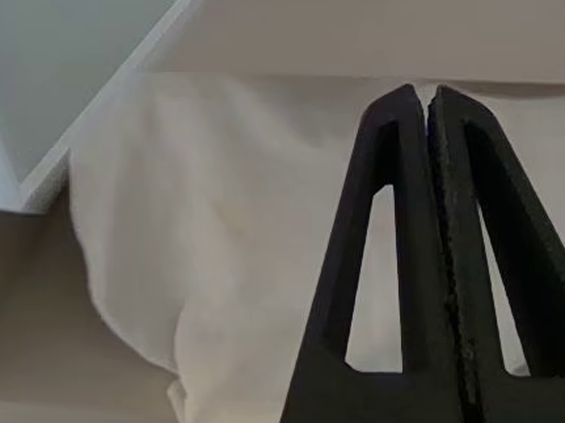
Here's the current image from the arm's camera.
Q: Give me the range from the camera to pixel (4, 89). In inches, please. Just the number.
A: 8.8
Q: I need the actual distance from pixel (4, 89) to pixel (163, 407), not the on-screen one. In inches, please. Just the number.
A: 24.9
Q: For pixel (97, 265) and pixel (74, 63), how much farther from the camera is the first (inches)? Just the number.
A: 21.1
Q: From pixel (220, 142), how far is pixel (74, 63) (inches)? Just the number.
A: 17.0
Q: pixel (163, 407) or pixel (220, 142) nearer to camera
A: pixel (220, 142)
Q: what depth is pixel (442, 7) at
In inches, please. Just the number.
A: 17.3
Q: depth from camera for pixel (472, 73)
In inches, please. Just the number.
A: 18.5
